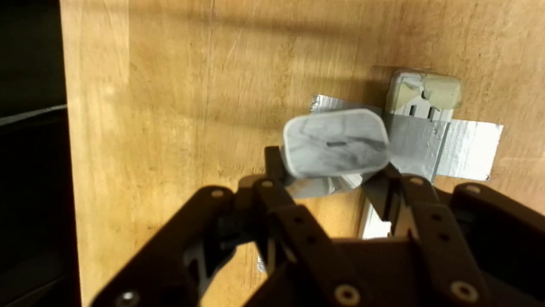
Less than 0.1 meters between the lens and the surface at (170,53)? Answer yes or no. No.
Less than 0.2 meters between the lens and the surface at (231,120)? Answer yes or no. No.
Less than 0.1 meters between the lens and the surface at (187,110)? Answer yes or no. No.
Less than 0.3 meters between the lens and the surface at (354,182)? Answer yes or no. Yes.
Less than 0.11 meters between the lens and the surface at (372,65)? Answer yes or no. No.
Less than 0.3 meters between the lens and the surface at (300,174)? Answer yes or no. Yes.
